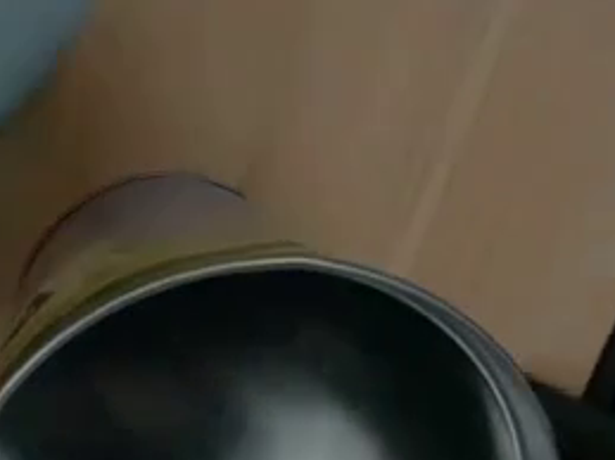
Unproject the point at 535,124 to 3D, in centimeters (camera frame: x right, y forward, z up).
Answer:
(5.2, 19.4, 2.4)

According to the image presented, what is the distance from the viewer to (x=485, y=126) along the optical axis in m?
0.190

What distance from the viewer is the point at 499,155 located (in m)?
0.192

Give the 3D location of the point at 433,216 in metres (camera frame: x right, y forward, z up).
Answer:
(0.029, 0.189, 0.003)

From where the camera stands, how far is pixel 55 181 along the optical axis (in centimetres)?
15.9

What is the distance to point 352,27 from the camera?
0.176 metres

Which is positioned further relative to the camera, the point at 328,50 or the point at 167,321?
the point at 328,50

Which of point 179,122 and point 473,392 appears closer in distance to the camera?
point 473,392

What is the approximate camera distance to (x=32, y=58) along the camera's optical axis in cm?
10.5

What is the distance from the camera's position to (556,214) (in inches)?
7.86

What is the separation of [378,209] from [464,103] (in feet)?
0.101

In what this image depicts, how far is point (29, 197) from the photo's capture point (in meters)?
0.158

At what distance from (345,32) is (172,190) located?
0.052 metres

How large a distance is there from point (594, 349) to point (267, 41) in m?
0.115

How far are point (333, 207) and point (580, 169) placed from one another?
6.3cm

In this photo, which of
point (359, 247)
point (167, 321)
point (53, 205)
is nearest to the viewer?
point (167, 321)

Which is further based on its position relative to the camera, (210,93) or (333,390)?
(210,93)

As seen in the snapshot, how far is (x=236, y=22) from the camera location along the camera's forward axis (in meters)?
0.167

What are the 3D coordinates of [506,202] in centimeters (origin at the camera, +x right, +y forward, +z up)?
(4.6, 19.5, 0.6)

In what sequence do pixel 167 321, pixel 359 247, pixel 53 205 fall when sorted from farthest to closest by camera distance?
pixel 359 247 > pixel 53 205 > pixel 167 321

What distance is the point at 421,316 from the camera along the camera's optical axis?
91mm

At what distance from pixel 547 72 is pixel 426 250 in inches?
1.93
